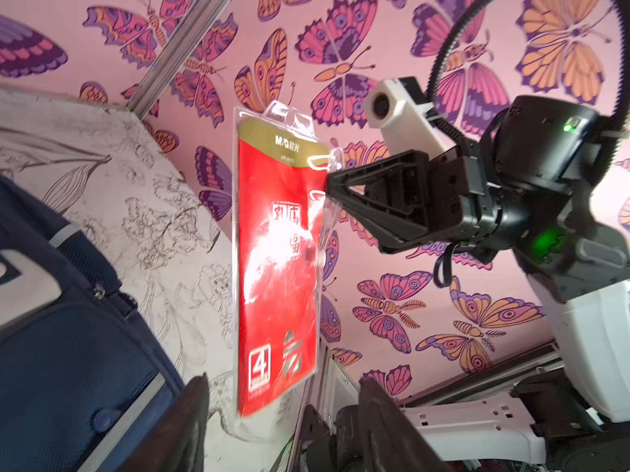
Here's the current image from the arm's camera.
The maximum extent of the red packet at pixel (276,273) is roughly 17.6 centimeters.
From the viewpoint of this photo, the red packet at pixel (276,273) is 17.7 centimeters away.
